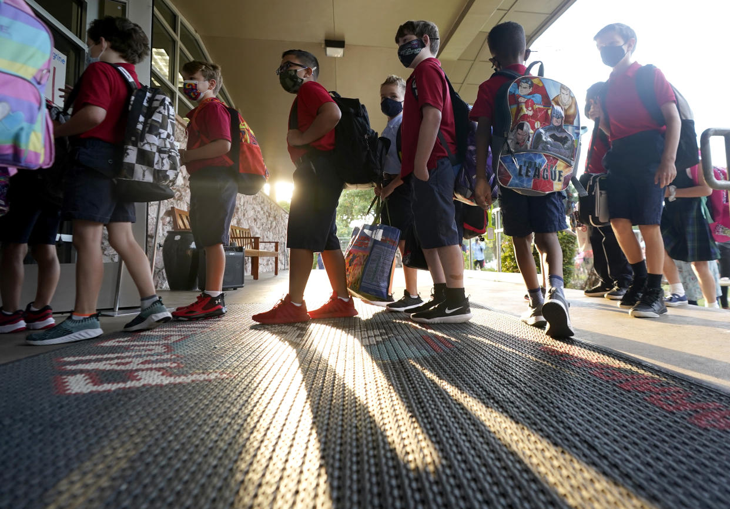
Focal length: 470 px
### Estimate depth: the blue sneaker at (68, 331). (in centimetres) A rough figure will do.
I'd say 144 cm.

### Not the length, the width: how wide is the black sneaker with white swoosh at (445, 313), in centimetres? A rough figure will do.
8 cm or so.

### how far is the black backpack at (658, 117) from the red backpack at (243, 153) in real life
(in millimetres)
Best guess: 1680 mm.

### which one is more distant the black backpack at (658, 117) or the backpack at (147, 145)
Looks like the black backpack.

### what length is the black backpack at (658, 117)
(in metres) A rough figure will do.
0.45 m or so.

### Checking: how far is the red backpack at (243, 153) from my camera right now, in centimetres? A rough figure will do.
Depth: 190 cm.

